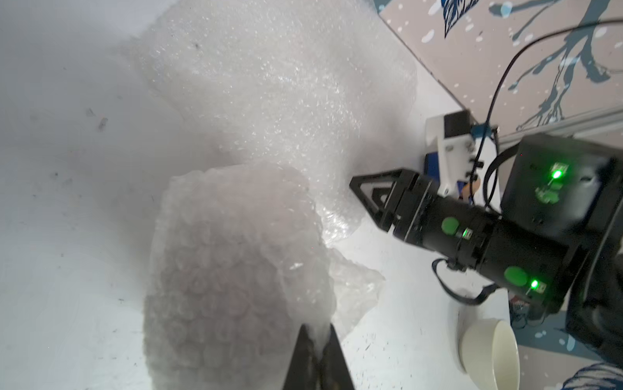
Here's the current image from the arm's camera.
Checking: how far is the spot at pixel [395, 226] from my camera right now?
~26.3 cm
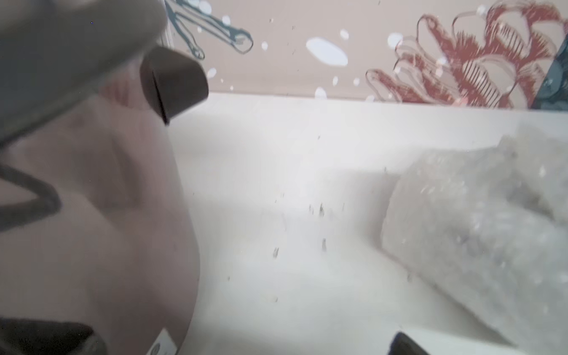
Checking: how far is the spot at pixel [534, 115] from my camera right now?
~39.3 cm
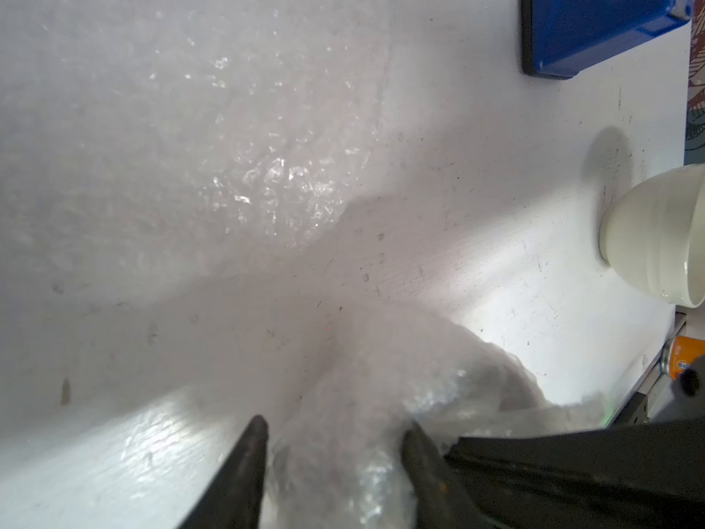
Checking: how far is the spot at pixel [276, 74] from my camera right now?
~11.4 cm
